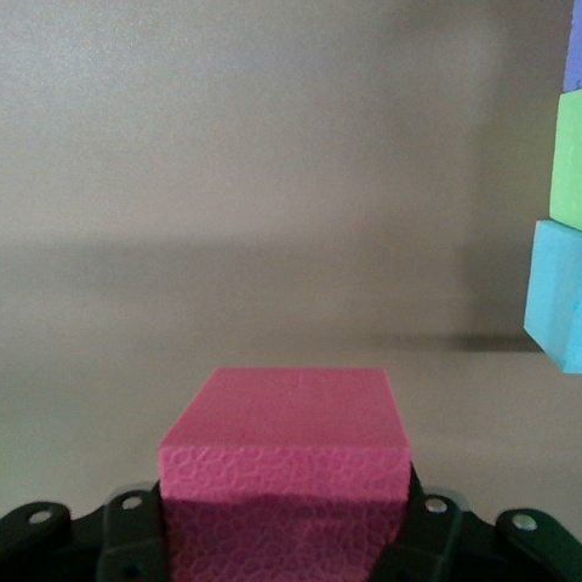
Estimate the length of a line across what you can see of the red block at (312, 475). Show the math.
Real span: about 6.1 cm
Edges: (160, 475), (409, 475)
Apparent span = 409 - 160 = 249 px
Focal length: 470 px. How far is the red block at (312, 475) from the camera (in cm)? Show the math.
Depth = focal length * real span / apparent span = 470 * 6.1 / 249 = 11.5 cm
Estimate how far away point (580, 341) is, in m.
0.203
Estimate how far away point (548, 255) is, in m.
0.229
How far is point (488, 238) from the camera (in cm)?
25.0
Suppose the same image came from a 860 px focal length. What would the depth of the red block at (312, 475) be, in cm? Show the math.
Depth = focal length * real span / apparent span = 860 * 6.1 / 249 = 21.1 cm
